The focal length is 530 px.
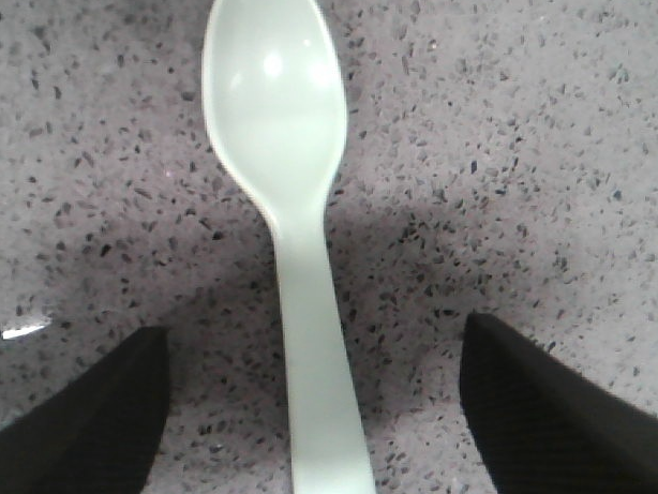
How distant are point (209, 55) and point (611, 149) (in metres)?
0.108

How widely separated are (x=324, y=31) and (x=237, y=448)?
10.1cm

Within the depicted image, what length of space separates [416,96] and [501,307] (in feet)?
0.198

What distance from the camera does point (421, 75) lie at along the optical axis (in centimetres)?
13.1

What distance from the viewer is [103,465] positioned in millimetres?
84

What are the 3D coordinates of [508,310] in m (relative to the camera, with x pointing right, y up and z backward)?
(0.048, -0.017, -0.147)

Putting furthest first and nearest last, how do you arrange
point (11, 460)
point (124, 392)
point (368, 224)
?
point (368, 224) > point (124, 392) > point (11, 460)

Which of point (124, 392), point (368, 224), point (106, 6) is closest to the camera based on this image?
point (124, 392)

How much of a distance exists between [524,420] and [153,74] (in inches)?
4.01

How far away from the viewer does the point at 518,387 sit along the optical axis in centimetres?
9.5

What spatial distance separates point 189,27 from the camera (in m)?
0.117

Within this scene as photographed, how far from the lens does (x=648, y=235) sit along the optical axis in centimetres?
15.3

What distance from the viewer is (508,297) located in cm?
14.6

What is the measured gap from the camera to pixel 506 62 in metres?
0.136

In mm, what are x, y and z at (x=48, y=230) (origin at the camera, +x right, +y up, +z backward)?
(-62, 4, -117)

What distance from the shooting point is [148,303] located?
0.124 m

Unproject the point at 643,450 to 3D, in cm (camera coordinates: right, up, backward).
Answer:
(4.2, -2.7, -7.4)

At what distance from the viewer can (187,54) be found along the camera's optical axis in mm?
118

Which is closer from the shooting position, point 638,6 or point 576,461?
point 576,461

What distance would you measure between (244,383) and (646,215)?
0.119 m

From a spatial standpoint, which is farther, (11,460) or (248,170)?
(248,170)

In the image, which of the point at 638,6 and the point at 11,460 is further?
the point at 638,6

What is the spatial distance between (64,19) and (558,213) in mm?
130
